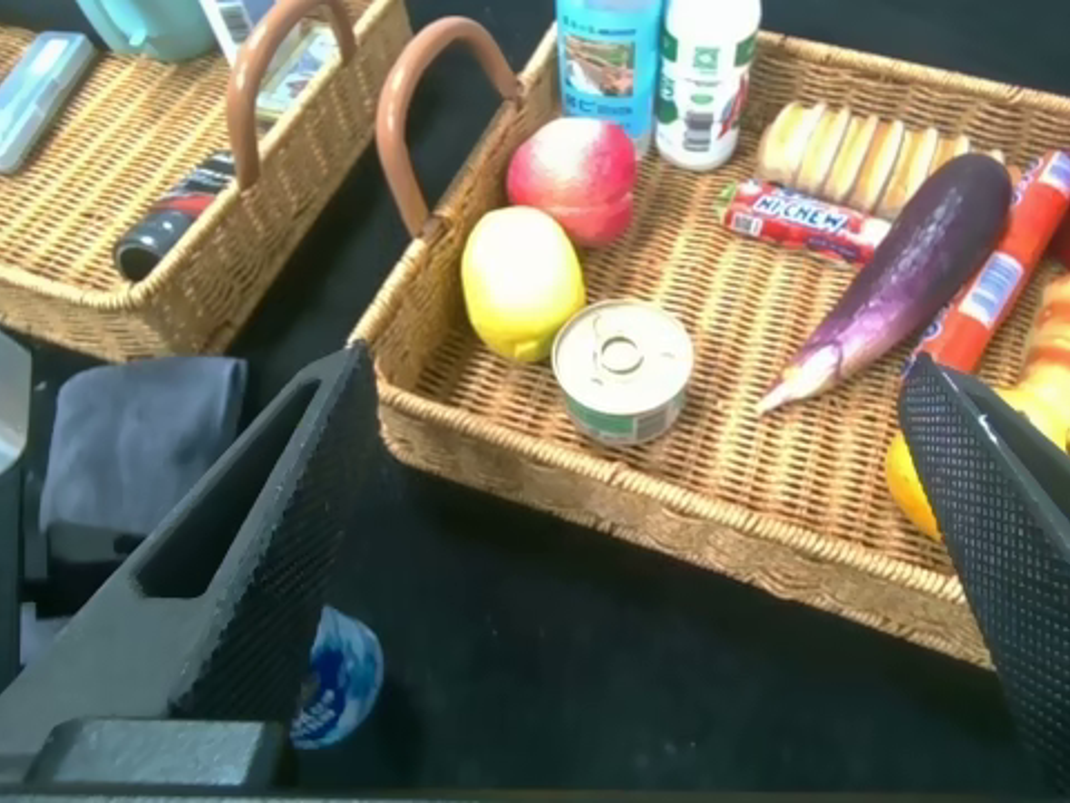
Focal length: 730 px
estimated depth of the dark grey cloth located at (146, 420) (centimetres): 34.9
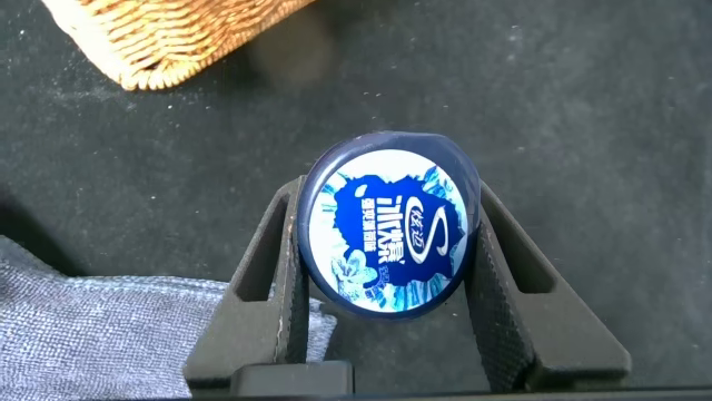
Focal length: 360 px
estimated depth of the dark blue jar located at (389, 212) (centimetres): 8.8
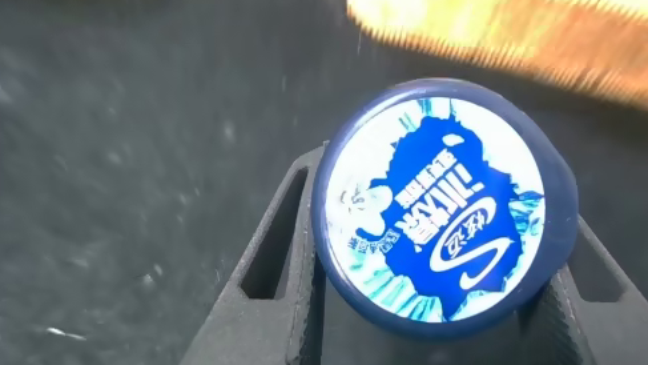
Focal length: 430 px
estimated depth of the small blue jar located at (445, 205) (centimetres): 7.9
